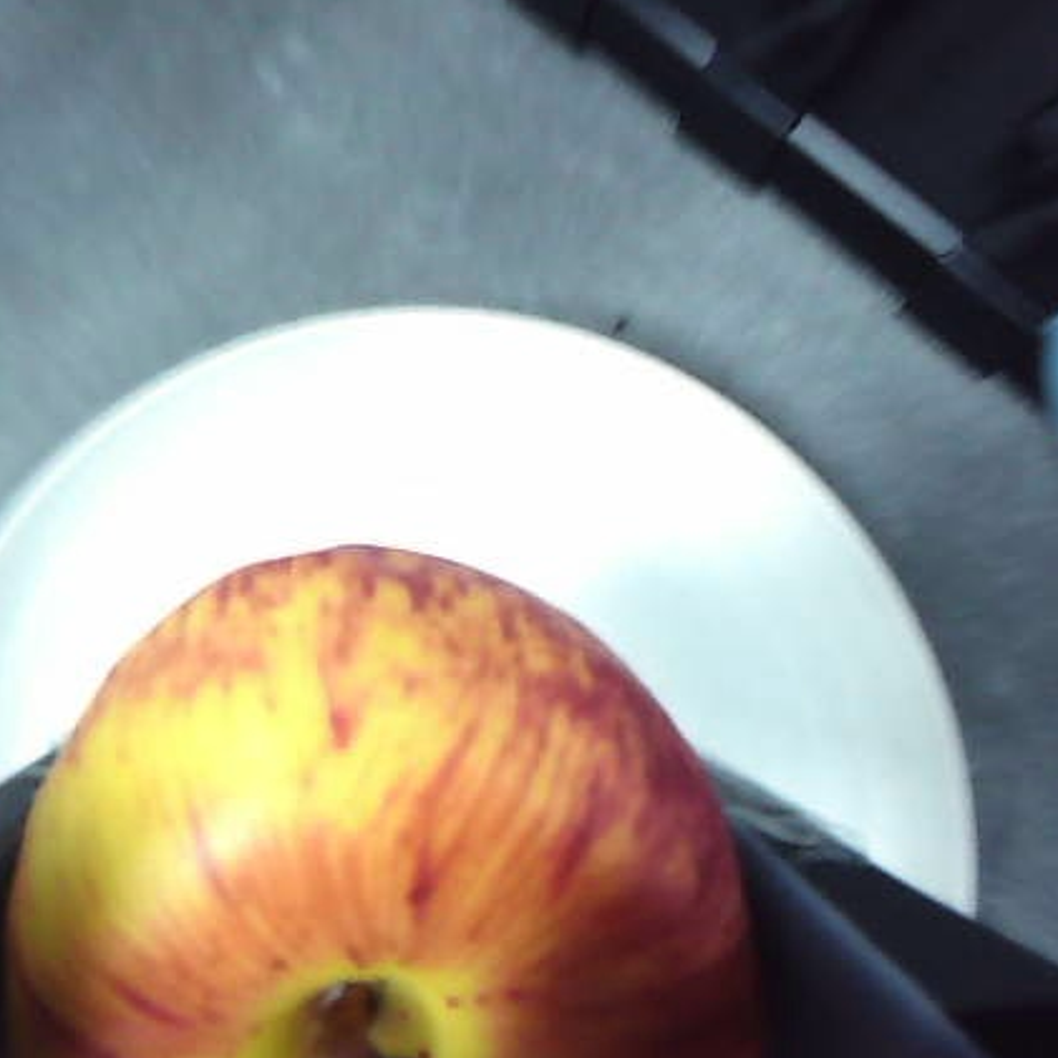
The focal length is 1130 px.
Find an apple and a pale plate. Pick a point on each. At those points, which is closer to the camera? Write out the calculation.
Apple: at (371, 814), depth ≈ 8.4 cm
Pale plate: at (527, 449), depth ≈ 24.0 cm
Compare the depths: 8.4 < 24.0
Closer: apple
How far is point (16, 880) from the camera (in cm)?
9.6
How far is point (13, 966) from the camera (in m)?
0.093
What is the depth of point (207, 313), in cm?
26.7
